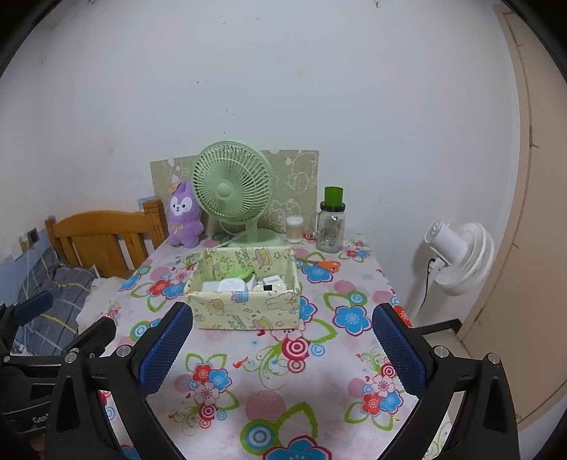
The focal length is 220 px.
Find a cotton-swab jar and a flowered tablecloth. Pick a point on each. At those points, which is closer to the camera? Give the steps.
Cotton-swab jar: pixel (295, 228), depth: about 68.2 cm
Flowered tablecloth: pixel (269, 382), depth: about 28.9 cm
Comparison: 28.9 < 68.2
Closer to the camera: flowered tablecloth
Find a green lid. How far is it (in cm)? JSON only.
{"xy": [333, 196], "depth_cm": 57.0}
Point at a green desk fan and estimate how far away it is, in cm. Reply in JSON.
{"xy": [232, 193], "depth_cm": 48.8}
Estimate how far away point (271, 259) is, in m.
0.483
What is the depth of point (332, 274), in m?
0.543
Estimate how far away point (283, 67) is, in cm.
52.2
